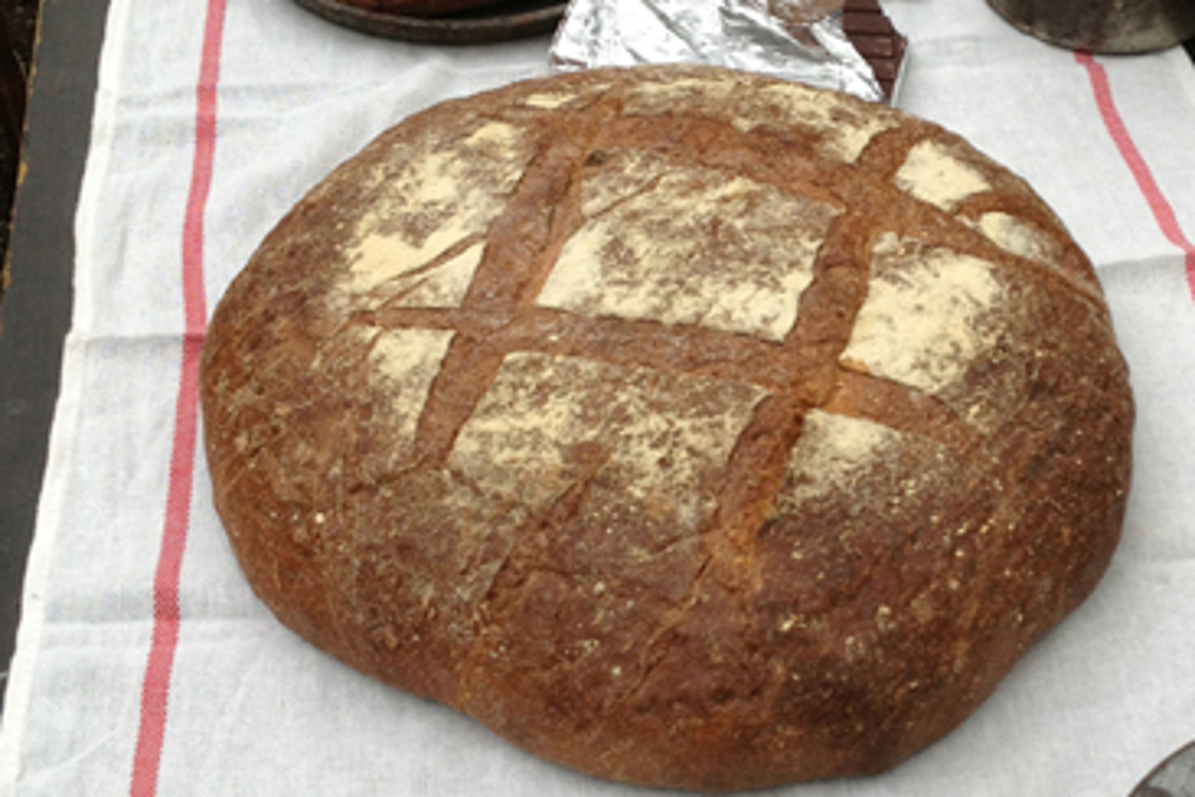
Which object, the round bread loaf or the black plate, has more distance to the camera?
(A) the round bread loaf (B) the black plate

B

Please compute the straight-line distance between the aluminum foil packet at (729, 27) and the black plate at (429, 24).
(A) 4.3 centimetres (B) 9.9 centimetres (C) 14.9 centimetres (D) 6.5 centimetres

C

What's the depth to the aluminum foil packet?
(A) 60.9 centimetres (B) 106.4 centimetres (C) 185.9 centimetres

B

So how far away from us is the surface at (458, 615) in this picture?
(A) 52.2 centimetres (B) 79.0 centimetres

B

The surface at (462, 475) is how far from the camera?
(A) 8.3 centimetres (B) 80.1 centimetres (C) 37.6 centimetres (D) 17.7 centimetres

B

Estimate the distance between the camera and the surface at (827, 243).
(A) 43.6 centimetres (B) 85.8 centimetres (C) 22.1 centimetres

B

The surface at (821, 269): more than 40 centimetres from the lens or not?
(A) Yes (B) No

A

